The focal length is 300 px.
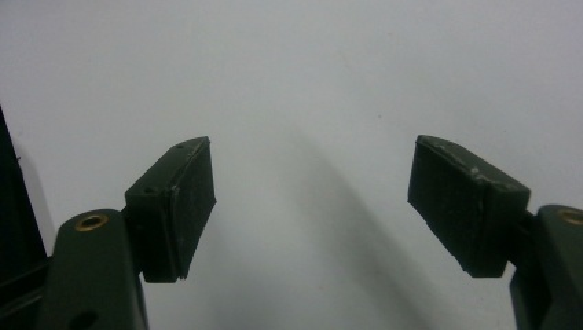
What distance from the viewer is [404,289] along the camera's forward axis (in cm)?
12.9

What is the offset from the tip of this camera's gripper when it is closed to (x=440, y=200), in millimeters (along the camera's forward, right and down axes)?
(-27, 34, 4)

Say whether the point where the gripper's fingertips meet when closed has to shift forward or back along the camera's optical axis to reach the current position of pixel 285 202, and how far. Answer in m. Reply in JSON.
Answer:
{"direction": "forward", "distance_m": 0.039}

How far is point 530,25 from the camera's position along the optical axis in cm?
17.4

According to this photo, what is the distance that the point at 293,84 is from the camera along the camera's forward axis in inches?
7.10

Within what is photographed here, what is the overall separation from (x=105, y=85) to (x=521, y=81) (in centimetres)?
25.6

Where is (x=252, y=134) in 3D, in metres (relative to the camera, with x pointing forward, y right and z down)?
(0.171, -0.022, -0.017)

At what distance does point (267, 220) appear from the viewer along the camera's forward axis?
0.489ft

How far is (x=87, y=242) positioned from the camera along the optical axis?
6.2 centimetres

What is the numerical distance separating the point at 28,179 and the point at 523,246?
0.792 feet

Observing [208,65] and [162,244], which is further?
[208,65]

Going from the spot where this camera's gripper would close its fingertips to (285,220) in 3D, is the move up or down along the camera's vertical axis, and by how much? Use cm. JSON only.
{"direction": "down", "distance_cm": 2.1}

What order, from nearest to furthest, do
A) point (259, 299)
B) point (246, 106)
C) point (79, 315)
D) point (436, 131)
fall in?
1. point (79, 315)
2. point (259, 299)
3. point (436, 131)
4. point (246, 106)

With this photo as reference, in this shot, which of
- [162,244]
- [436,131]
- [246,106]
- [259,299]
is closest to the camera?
[162,244]

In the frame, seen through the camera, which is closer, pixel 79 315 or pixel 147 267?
pixel 79 315

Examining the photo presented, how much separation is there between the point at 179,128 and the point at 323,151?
3.46 inches

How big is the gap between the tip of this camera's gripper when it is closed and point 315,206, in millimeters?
39

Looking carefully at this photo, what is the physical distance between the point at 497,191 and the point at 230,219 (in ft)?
0.382

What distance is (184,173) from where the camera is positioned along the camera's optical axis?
3.09 inches

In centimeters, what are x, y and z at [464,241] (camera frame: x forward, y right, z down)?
(7.7, 4.5, 2.0)

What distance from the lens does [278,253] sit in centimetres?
14.2

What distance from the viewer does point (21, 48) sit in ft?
0.767

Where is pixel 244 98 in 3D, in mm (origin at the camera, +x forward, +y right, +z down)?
(181, -28, -40)

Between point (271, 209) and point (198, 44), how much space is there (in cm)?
13.0

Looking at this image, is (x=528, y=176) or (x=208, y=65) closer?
(x=528, y=176)

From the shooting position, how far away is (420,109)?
16.3 cm
